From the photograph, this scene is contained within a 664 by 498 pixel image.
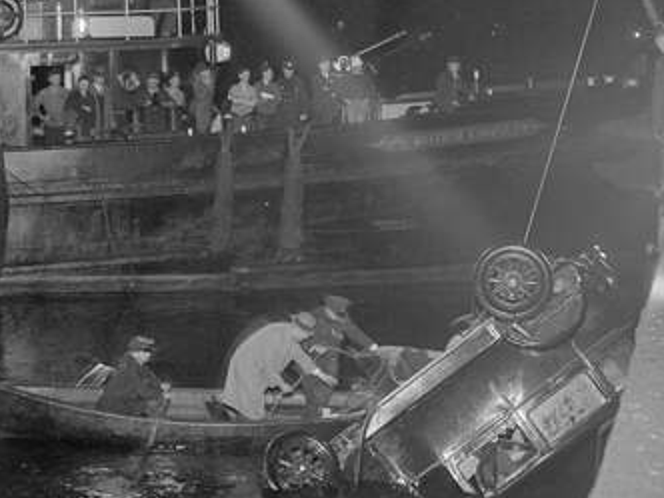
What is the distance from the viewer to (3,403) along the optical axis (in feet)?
49.2

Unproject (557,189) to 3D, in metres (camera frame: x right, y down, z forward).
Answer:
(4.31, -1.15, 28.35)

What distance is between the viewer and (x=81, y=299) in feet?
76.0

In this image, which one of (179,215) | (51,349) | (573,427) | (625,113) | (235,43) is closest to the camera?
(573,427)

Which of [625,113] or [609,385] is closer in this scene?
[609,385]

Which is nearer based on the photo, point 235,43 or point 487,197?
point 487,197

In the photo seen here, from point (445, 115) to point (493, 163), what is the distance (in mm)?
1283

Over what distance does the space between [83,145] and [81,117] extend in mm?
1785

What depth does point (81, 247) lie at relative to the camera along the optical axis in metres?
23.6

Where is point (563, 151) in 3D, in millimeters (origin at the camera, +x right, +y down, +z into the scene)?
(4415, -1879, 28280)

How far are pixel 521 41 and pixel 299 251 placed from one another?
41.5 meters

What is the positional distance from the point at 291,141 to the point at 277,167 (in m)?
0.64

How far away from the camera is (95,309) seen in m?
22.6

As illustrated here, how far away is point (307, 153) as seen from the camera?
24874 mm

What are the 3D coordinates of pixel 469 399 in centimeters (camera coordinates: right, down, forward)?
(116, 127, 1252)

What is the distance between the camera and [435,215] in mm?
26268

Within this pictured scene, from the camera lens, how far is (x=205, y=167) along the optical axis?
24.0 metres

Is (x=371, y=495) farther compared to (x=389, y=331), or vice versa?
(x=389, y=331)

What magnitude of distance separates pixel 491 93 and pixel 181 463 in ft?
80.7

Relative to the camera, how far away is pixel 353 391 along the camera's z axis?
47.5 ft

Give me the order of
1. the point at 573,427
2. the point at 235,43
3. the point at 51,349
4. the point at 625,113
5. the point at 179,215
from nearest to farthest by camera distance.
the point at 573,427, the point at 51,349, the point at 179,215, the point at 625,113, the point at 235,43

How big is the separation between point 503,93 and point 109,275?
672 inches

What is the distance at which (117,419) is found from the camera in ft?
47.2
